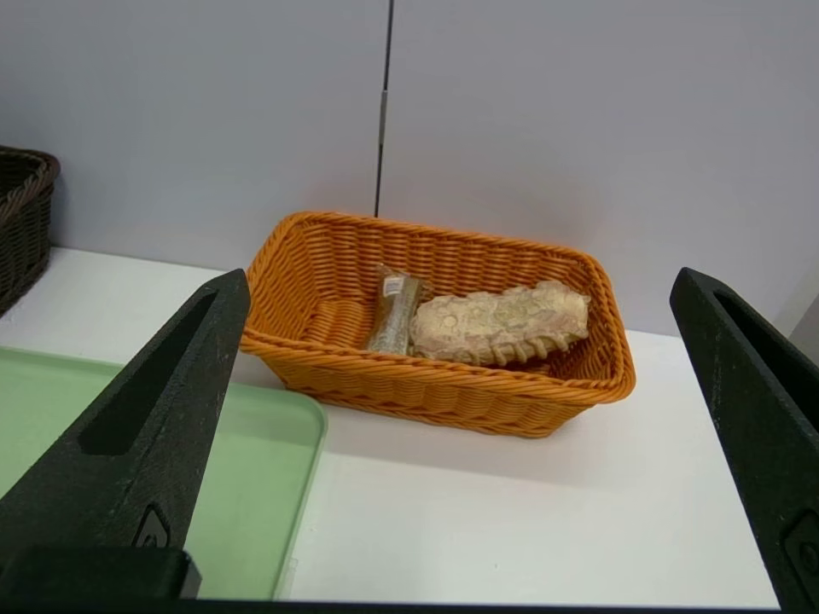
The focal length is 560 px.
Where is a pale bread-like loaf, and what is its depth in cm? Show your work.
Location: (476, 329)
Endpoints: (412, 339), (587, 314)
Size in the image = sqrt((587 - 412)**2 + (339 - 314)**2) = 177 px
Actual size ~ 14.3 cm
Depth = focal length * actual size / size in the image = 560 * 14.3 / 177 = 45.2 cm
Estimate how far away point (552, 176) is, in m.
0.483
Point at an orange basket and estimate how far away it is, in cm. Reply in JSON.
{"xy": [313, 278], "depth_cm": 52.9}
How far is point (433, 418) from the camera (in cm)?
43.8
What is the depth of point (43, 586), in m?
0.058
